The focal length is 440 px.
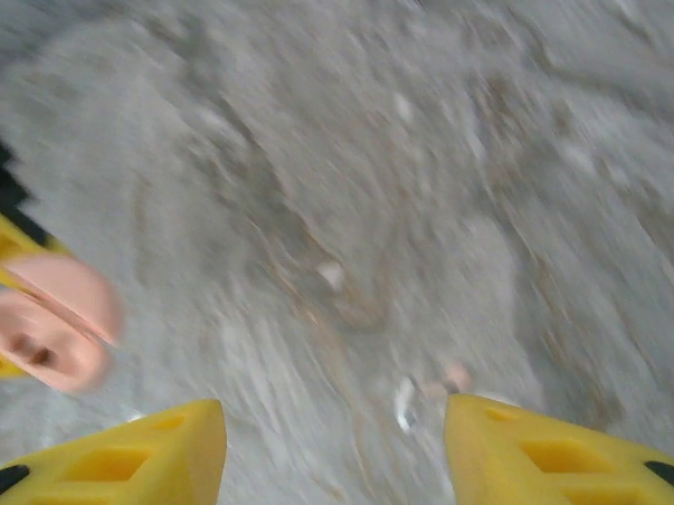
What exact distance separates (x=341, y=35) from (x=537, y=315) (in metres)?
0.35

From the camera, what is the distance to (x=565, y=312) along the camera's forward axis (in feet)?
0.98

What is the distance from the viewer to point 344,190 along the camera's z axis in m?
0.38

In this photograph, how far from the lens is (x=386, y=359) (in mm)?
305

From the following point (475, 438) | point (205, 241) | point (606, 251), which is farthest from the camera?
point (205, 241)

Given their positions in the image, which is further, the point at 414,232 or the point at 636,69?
the point at 636,69

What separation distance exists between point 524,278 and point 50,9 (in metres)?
0.69

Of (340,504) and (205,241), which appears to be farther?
(205,241)

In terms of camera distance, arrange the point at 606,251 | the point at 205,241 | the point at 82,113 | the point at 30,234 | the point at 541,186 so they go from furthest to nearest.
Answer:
1. the point at 82,113
2. the point at 205,241
3. the point at 541,186
4. the point at 606,251
5. the point at 30,234

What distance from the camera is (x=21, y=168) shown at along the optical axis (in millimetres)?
466

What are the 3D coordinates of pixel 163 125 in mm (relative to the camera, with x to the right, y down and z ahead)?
(-183, -134, 456)

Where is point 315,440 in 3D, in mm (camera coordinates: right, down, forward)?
(-14, 125, 289)

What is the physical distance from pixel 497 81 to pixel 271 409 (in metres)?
0.35

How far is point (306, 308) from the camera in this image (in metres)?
0.33

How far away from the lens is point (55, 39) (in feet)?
1.88

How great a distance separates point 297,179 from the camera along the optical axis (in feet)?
1.28

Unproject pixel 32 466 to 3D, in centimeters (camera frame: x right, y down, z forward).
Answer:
(-4.6, 3.2, 6.4)

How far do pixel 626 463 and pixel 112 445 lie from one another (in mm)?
79

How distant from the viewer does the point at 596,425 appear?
0.27 metres

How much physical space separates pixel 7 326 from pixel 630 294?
0.35 meters

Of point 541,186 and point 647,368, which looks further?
point 541,186

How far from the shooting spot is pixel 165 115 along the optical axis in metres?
0.46

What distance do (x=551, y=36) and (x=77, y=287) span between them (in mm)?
458
